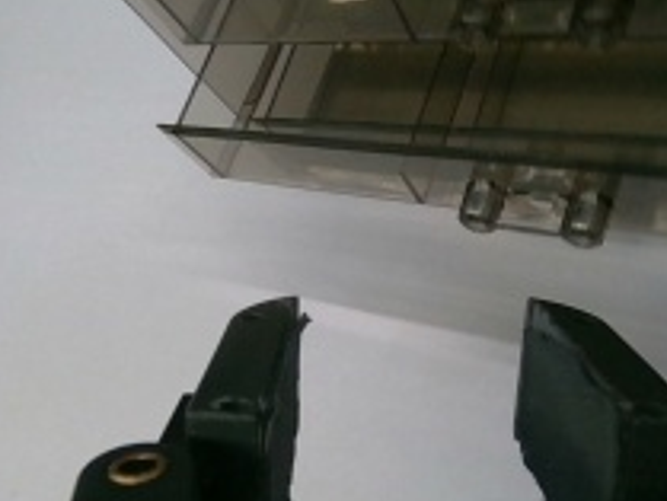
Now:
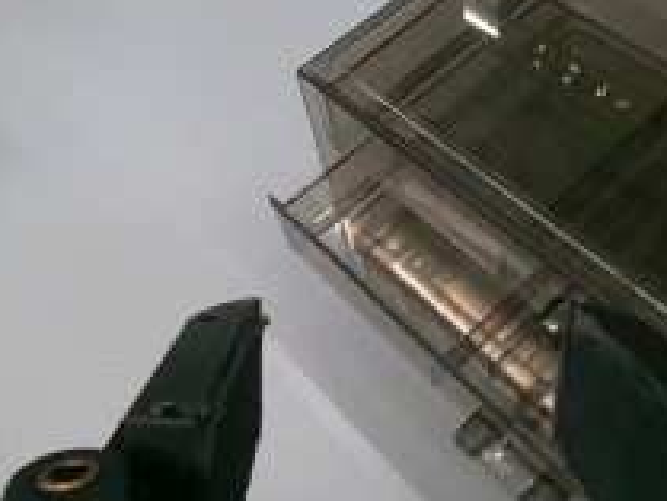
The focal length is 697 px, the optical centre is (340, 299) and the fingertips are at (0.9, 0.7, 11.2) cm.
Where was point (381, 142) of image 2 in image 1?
out of view
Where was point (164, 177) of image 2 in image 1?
[88, 219]
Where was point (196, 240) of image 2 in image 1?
[147, 249]
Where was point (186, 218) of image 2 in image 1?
[127, 239]
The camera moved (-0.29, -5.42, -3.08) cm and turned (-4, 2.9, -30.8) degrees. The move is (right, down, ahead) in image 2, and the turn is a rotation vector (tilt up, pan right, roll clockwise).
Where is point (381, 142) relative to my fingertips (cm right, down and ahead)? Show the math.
In image 1: out of view, so can't triangulate
Depth: about 19.8 cm
Right of the camera = (x - centre x) * depth / focal length = (381 - 340) * 19.8 / 697 = 1.2 cm
Down from the camera = (y - centre y) * depth / focal length = (142 - 299) * 19.8 / 697 = -4.5 cm
From the fingertips = (right, down, depth) - fingertips = (1.2, -4.5, 19.8) - (0.9, 0.7, 11.2) = (0.3, -5.2, 8.6) cm
If I closed now, would that point be between the fingertips? no
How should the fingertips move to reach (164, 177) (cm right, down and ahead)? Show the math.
In image 1: (88, 219)
Lens distortion: small
With the camera's turn undone = (88, 219) rotated by (4, -2.9, 30.8) degrees = (137, 38)
Shift in y = 38 - 177 = -139 px
Pixels from centre = 38 - 299 = -261 px
Depth = (focal length * move down - pixels from centre * move ahead) / shift = (697 * (-5.42) - (-261) * (-3.08)) / (-139) = (-3777.74 - 803.88) / (-139) = -4581.62 / (-139) = 33.0 cm
Right of the camera = (x - centre x) * depth / focal length = (164 - 340) * 33.0 / 697 = -8.3 cm
Down from the camera = (y - centre y) * depth / focal length = (177 - 299) * 33.0 / 697 = -5.8 cm
From the fingertips = (right, down, depth) - fingertips = (-8.3, -5.8, 33.0) - (0.9, 0.7, 11.2) = (-9.2, -6.5, 21.8) cm
If I closed now, would that point be between the fingertips? no
